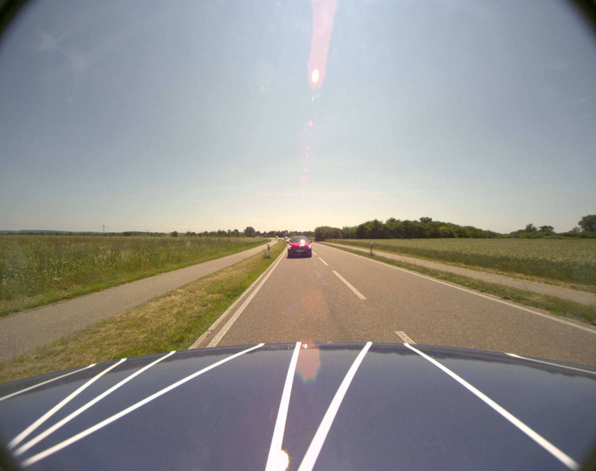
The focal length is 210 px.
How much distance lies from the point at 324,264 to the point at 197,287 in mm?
6658

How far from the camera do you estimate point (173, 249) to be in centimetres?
1629

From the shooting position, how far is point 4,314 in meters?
5.43

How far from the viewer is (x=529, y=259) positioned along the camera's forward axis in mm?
10568

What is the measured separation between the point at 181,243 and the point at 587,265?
3411 centimetres

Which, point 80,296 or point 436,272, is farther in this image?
point 436,272

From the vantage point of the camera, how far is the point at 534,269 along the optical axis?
34.1 ft

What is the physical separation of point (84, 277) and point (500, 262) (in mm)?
21159

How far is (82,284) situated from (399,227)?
3105 inches

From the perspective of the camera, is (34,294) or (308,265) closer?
(34,294)

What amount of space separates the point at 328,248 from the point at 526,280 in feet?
54.5

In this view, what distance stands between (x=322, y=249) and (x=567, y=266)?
1784 centimetres

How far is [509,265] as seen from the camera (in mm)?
11668

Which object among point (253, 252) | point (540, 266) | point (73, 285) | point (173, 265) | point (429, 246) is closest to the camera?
point (73, 285)

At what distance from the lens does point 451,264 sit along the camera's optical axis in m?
14.8

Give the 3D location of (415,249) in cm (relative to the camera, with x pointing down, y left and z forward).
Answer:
(118, -1166, 2091)

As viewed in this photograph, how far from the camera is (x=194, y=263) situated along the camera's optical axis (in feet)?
49.5

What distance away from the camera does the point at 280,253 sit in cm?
2064

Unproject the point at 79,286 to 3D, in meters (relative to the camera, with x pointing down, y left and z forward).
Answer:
(1.87, 8.50, 8.09)

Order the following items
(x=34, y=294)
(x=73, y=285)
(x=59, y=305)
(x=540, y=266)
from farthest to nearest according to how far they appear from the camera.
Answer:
(x=540, y=266), (x=73, y=285), (x=34, y=294), (x=59, y=305)

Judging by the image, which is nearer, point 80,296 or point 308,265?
point 80,296

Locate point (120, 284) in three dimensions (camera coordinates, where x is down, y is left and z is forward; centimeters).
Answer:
(194, 741, 866)

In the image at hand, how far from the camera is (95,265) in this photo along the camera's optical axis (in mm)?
9957
